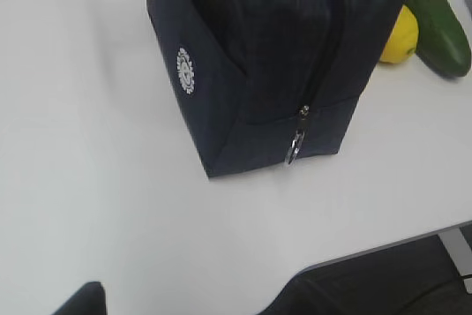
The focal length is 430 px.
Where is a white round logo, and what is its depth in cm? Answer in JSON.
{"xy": [186, 74], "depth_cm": 33.3}
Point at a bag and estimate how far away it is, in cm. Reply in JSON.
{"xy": [269, 74], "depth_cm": 25.0}
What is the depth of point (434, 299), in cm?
108.4
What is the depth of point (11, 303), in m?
0.31
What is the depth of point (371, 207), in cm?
36.4
